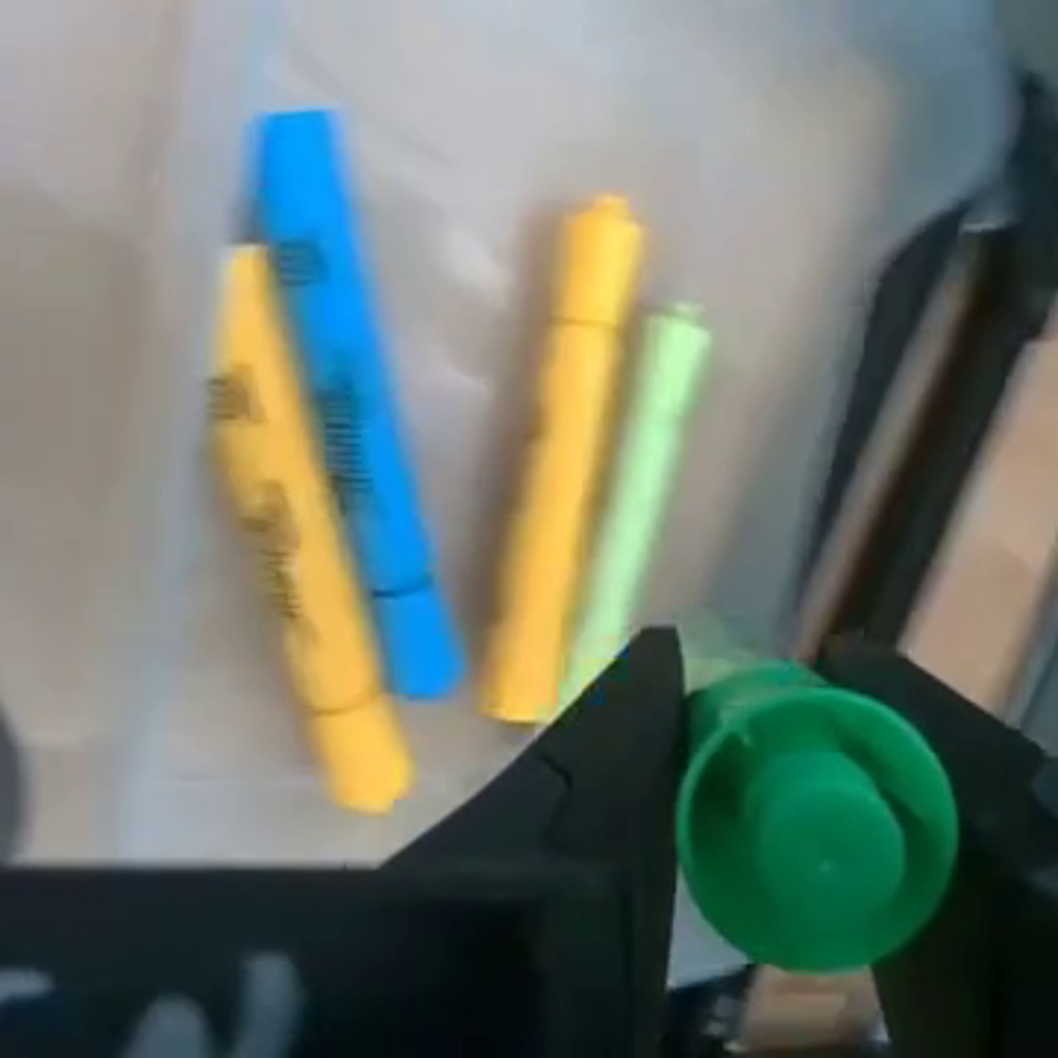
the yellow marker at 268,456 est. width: 0.6 inches.
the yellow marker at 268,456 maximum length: 4.3 inches.
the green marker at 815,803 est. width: 0.8 inches.
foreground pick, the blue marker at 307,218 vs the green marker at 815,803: The green marker.
